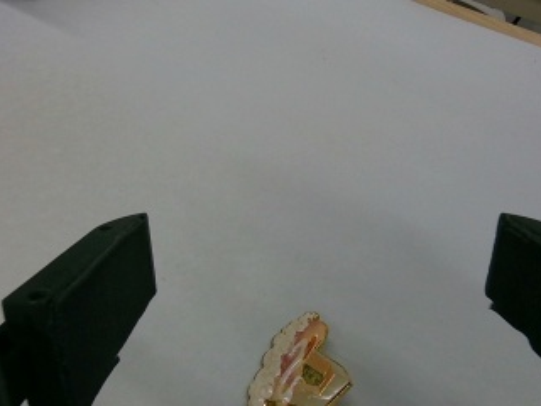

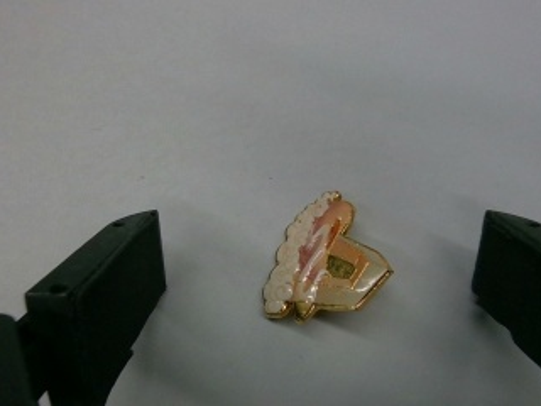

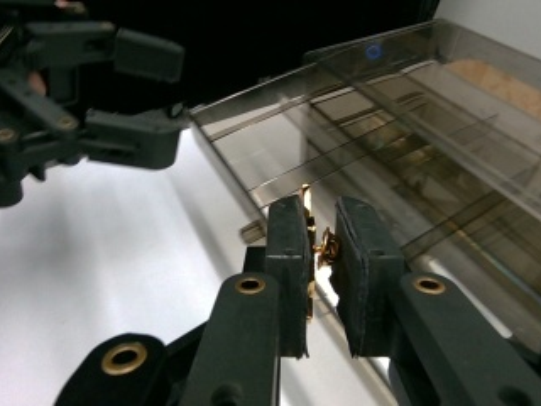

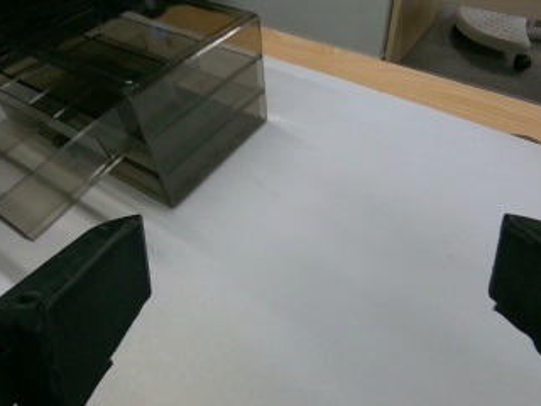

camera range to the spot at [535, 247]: 75 millimetres
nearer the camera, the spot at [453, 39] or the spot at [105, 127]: the spot at [105, 127]
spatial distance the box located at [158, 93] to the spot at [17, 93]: 172 millimetres
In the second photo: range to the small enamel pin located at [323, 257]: 94 millimetres
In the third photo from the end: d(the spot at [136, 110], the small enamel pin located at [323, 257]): 81 millimetres
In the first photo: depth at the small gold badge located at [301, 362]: 120 millimetres
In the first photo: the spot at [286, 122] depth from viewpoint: 209 millimetres
